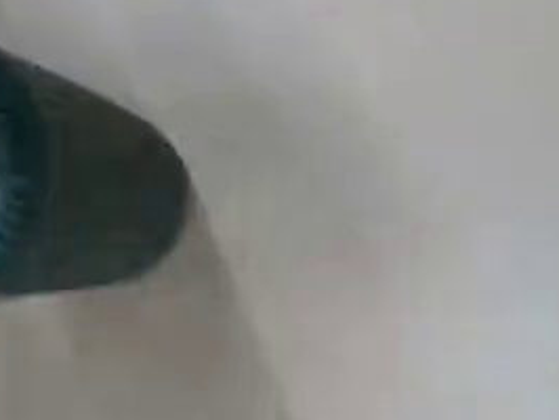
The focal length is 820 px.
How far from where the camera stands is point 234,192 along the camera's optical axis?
0.439 metres

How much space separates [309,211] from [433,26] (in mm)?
115

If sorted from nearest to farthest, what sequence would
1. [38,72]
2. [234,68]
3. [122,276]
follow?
1. [38,72]
2. [122,276]
3. [234,68]

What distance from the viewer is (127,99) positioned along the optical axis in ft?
1.469

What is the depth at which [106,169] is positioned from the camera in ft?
1.115

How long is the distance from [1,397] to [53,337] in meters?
0.048

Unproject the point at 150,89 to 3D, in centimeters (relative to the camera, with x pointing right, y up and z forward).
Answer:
(-7.2, 6.7, 44.6)

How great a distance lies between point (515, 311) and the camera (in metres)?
0.416

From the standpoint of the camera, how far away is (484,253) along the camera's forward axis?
16.53 inches

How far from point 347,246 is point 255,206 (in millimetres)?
53

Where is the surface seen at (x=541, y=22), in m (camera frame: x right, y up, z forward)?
(0.131, 0.095, 0.420)

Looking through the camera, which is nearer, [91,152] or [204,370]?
[91,152]

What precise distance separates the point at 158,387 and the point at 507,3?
272 millimetres

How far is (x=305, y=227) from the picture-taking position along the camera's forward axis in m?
0.433

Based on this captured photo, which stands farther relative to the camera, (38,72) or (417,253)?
(417,253)

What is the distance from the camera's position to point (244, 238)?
437 millimetres

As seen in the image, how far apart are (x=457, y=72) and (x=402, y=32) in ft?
0.115

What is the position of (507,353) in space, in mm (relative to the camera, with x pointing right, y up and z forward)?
(112, -71, 416)

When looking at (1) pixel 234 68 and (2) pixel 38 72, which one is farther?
(1) pixel 234 68

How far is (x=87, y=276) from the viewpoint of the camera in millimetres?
368

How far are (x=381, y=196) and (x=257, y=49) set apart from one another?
0.103 meters

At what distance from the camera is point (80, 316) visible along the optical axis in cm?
44.9

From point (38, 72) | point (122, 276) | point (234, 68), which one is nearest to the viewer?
point (38, 72)
